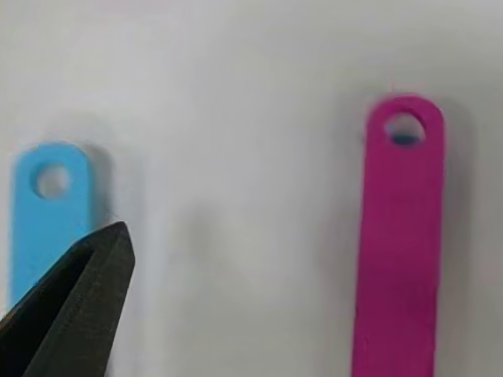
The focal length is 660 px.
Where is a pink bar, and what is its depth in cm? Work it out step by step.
Pixel: (398, 263)
Endpoints: (353, 354), (433, 359)
Size in the image = √((433 - 353)² + (359 - 354)²) = 80 px
Real size ≈ 1.8 cm
Distance from the camera = focal length · real size / size in the image = 660 · 1.8 / 80 = 14.8 cm
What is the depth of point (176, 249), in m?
0.17
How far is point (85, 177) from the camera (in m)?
0.16
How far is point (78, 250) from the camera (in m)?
0.11
